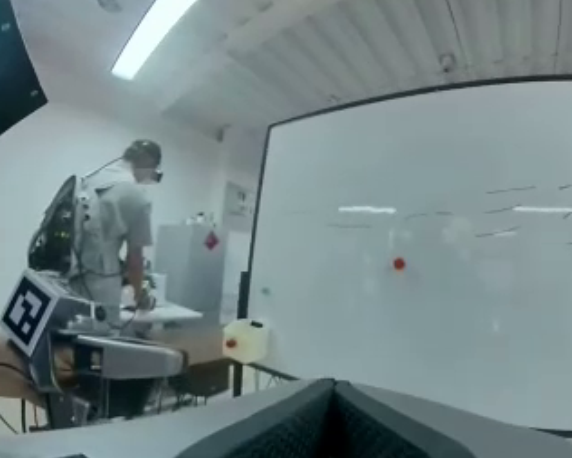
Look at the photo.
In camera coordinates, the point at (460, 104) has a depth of 710 mm.
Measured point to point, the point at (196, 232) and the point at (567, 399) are 3259 mm apart.
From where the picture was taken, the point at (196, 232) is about 3144 mm away.
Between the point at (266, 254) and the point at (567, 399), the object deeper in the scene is the point at (266, 254).
